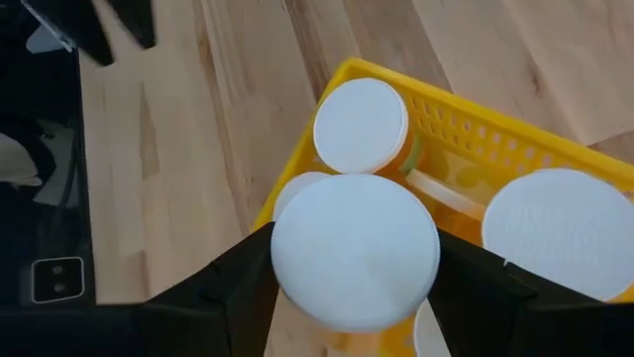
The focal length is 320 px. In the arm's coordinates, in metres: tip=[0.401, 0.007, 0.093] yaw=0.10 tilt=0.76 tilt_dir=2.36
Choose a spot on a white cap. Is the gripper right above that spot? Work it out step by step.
White cap: pixel (355, 248)
Going straight down, the gripper lands at: (354, 233)
Gap right in the image ≈ 0.013 m
Gap up in the image ≈ -0.004 m
Image right, in the arm's axes = (cos(yaw), sin(yaw)) = (cos(0.10), sin(0.10)) = (0.995, 0.100)
Image up, in the arm's axes = (-sin(yaw), cos(yaw)) = (-0.100, 0.995)
Move = gap right × image right + gap up × image up = 0.013 × (0.995, 0.100) + (-0.004) × (-0.100, 0.995) = (0.013, -0.003) m
New position = tip + move = (0.401, 0.007) + (0.013, -0.003) = (0.414, 0.004) m
Distance to move = √(0.013² + (-0.003)²) = 0.013 m
Lined up (within 0.02 m)? 0.013 < 0.02, so yes
